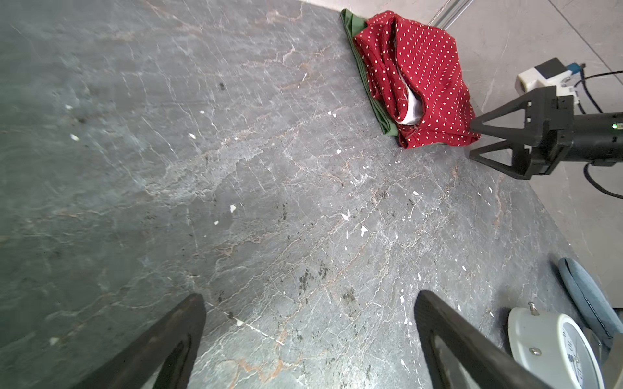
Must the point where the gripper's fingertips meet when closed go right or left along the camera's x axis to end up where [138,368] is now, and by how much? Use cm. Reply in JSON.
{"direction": "left", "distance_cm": 4.8}

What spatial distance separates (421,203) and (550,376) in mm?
201

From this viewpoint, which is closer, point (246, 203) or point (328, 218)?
point (246, 203)

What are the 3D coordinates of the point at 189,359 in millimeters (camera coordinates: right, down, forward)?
(-47, 63, 84)

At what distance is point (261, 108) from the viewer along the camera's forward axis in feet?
0.774

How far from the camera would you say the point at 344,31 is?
38.5 cm

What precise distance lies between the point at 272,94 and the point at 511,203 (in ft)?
1.530

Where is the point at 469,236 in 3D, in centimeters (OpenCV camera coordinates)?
(22.4, 6.6, 30.8)

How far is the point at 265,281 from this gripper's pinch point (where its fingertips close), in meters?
0.084

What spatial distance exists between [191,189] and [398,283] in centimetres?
21.2

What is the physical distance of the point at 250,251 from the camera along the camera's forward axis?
174 millimetres

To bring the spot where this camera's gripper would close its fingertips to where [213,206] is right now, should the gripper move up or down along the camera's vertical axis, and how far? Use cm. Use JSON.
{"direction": "up", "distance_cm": 3.6}

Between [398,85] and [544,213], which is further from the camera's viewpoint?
[544,213]

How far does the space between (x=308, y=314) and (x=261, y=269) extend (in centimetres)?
5.1

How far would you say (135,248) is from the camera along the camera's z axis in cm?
14.4

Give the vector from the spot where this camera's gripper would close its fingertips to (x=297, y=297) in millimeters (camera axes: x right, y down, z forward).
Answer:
(-11, 33, 80)

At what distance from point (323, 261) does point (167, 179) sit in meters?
0.143

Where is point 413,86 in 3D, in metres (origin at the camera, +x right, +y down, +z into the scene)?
(0.139, -0.127, 0.295)

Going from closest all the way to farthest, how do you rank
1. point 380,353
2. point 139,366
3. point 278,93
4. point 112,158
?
point 139,366 → point 112,158 → point 380,353 → point 278,93

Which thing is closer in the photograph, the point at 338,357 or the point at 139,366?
the point at 139,366

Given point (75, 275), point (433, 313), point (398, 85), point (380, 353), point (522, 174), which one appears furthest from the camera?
point (522, 174)

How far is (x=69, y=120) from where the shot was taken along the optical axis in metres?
0.156

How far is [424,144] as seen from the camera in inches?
12.49

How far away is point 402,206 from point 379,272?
0.295 feet

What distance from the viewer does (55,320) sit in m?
0.117

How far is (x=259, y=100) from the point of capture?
0.239 metres

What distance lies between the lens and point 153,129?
0.586 feet
